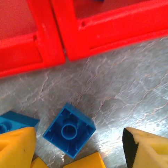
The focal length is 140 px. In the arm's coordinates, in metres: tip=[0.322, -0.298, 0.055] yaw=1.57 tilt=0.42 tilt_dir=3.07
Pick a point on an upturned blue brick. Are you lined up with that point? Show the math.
Upturned blue brick: pixel (69, 130)
Spot straight below the gripper: (76, 124)
Gap right in the image ≈ -0.007 m
Gap up in the image ≈ -0.007 m
Image right, in the arm's axes = (cos(yaw), sin(yaw)) = (cos(1.57), sin(1.57)) = (0.001, 1.000)
Image up, in the arm's axes = (-sin(yaw), cos(yaw)) = (-1.000, 0.001)
Move = gap right × image right + gap up × image up = -0.007 × (0.001, 1.000) + (-0.007) × (-1.000, 0.001) = (0.007, -0.007) m
New position = tip + move = (0.322, -0.298) + (0.007, -0.007) = (0.329, -0.305) m
Length of the move = √(0.007² + (-0.007)²) = 0.010 m
Lined up (within 0.02 m)? 0.010 < 0.02, so yes
